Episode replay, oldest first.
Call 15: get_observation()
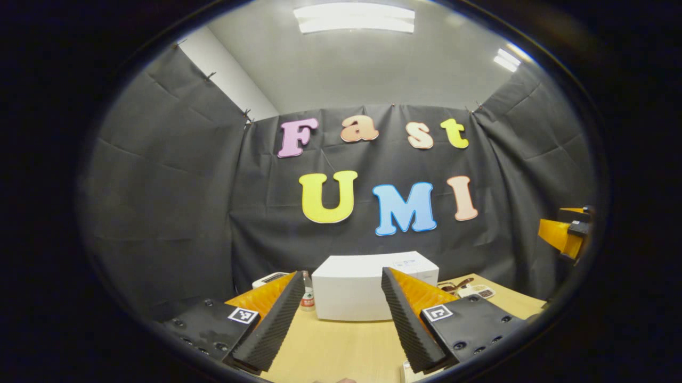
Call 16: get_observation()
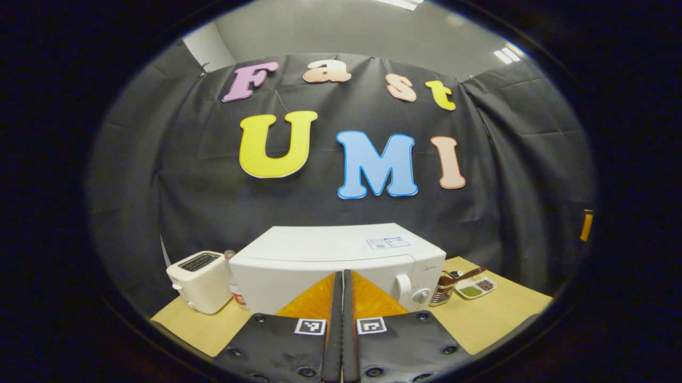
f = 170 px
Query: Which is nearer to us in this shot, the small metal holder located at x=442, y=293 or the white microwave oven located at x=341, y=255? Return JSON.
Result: {"estimate": "white microwave oven"}
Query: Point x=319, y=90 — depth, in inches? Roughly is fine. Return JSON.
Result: {"estimate_in": 27}
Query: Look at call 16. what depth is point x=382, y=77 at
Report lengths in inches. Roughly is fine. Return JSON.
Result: {"estimate_in": 29}
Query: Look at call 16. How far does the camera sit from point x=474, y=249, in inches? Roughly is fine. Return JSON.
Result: {"estimate_in": 28}
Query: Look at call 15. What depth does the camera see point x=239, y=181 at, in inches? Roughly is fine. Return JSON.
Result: {"estimate_in": 40}
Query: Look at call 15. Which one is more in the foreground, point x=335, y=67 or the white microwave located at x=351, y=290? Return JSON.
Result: {"estimate": "white microwave located at x=351, y=290"}
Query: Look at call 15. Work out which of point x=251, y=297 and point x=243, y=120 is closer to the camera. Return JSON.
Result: {"estimate": "point x=251, y=297"}
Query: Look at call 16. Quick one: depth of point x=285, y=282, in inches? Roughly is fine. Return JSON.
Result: {"estimate_in": 10}
